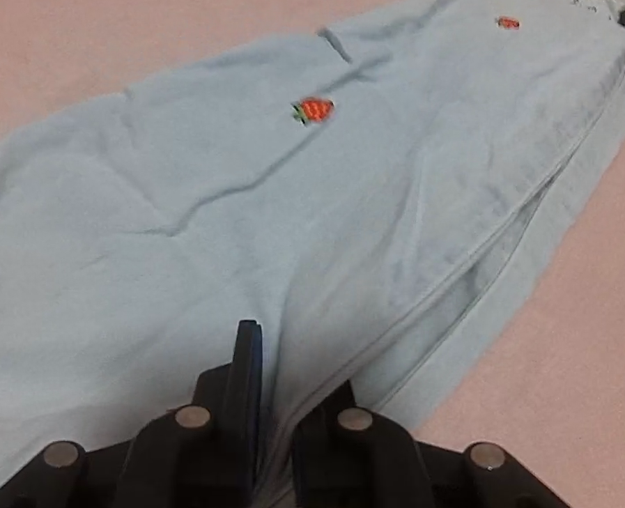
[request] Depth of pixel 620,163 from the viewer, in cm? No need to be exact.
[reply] 17 cm
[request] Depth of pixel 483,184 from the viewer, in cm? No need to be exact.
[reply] 15 cm
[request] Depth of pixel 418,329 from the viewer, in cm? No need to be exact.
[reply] 13 cm
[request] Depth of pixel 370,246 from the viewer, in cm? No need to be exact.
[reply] 13 cm
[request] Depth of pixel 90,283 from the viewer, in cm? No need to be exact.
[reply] 13 cm
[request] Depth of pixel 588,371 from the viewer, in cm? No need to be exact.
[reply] 13 cm
